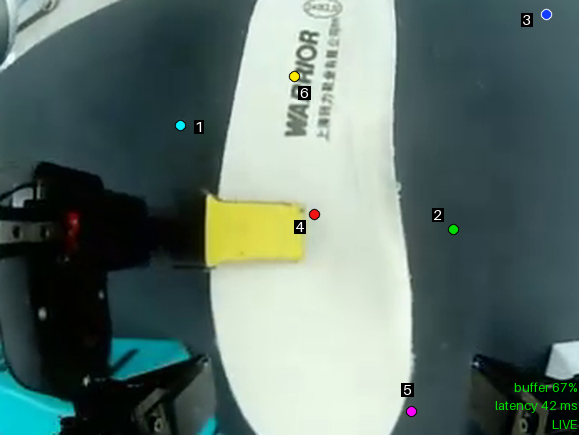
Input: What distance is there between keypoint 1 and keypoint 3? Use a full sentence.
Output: The actual distance between keypoint 1 and keypoint 3 is close to 36.7cm.
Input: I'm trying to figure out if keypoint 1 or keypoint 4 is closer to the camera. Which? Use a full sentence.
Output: Between keypoint 1 and keypoint 4, the lens is nearest to keypoint 4.
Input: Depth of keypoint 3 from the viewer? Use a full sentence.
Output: The scene depth at keypoint 3 is 22.4cm.
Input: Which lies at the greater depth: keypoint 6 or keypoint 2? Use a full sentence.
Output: Of the two, keypoint 6 and keypoint 2, the farther is keypoint 2.
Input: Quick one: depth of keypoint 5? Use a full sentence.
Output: Keypoint 5 lies at roughly 33.2cm from the camera.
